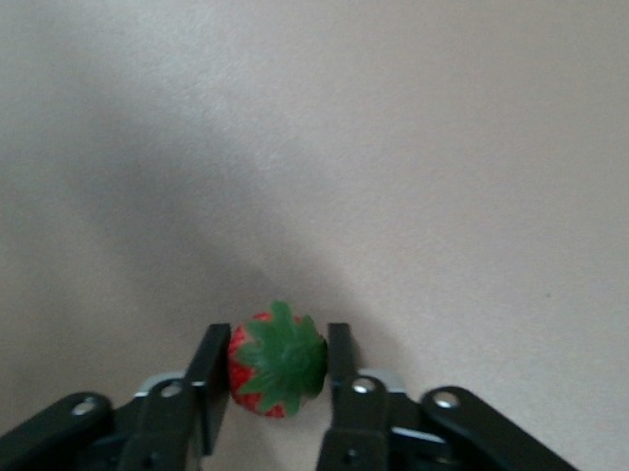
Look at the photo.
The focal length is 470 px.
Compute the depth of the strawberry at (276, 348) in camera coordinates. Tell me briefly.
The strawberry at (276, 348) appears at a camera distance of 0.141m.
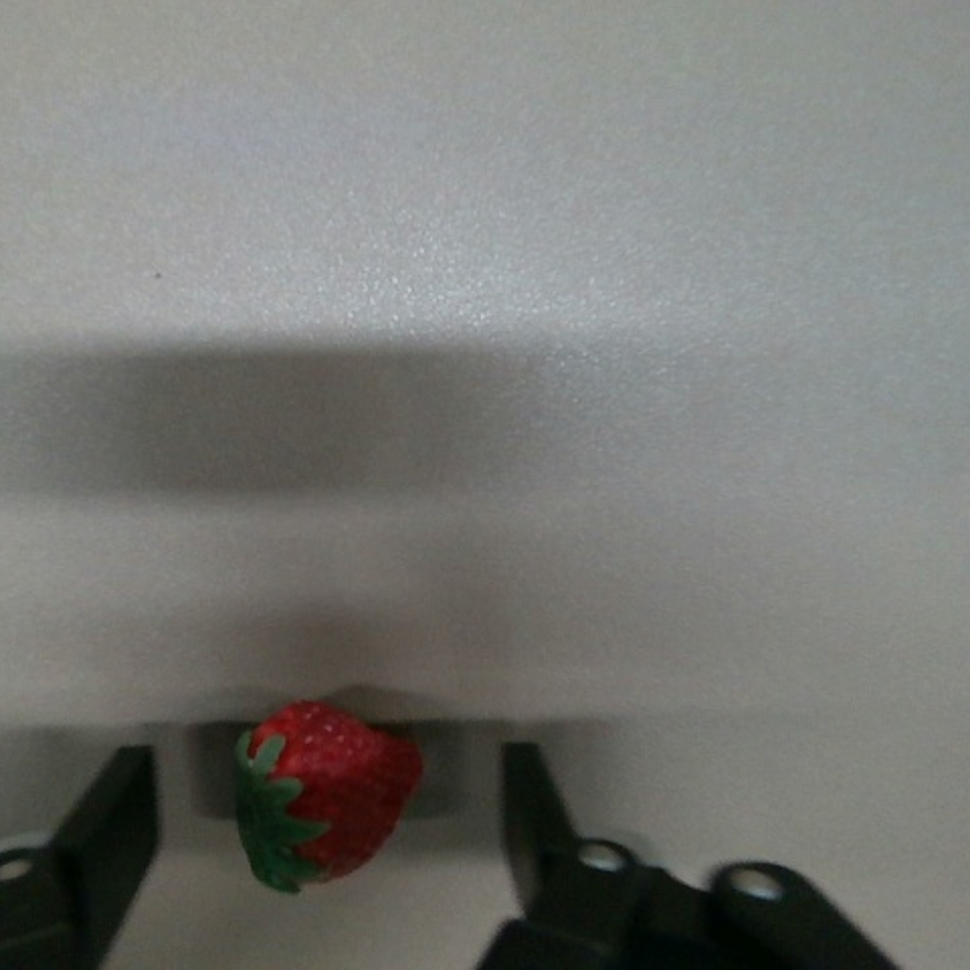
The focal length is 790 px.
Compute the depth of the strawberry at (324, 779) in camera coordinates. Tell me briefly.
The strawberry at (324, 779) appears at a camera distance of 0.138m.
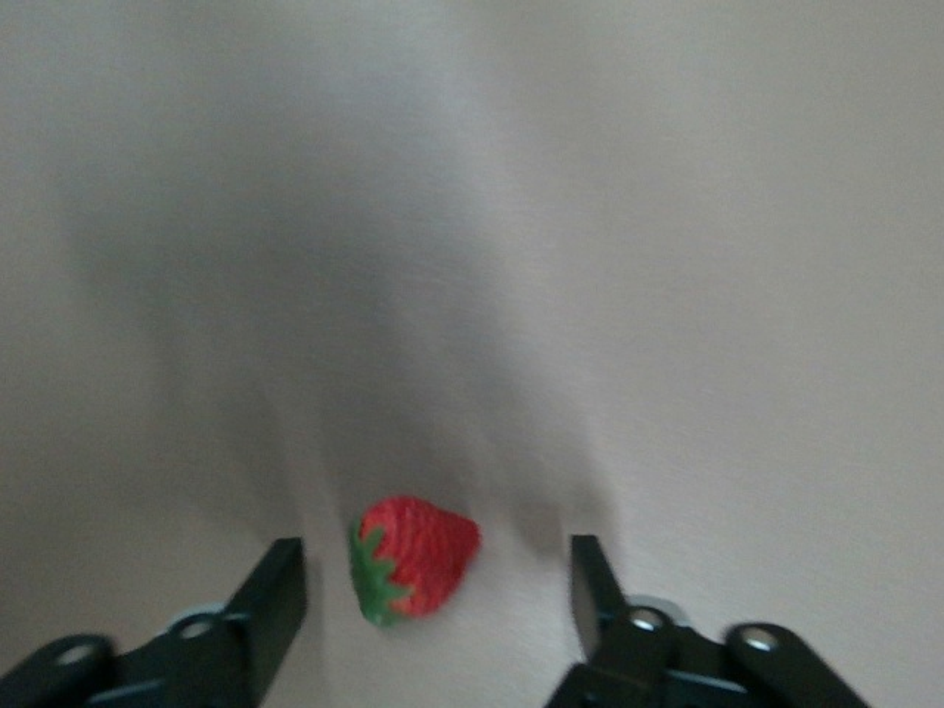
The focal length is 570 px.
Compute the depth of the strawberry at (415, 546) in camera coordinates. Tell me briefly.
The strawberry at (415, 546) appears at a camera distance of 0.154m.
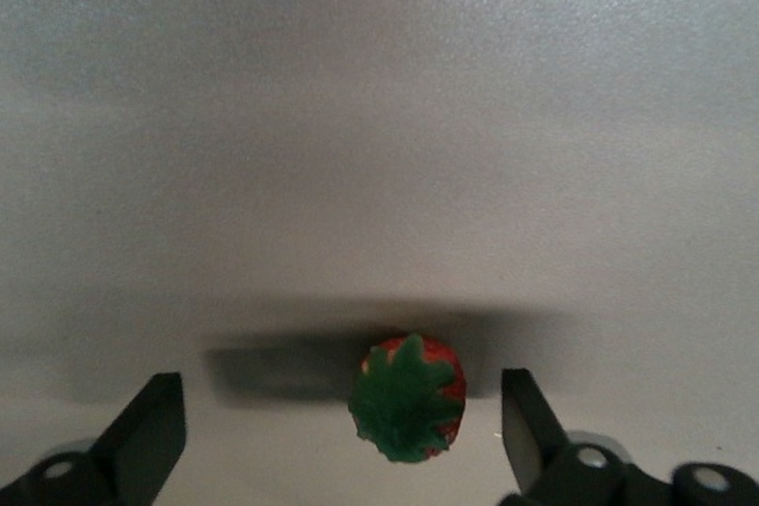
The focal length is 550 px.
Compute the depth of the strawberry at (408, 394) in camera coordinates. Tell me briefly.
The strawberry at (408, 394) appears at a camera distance of 0.136m.
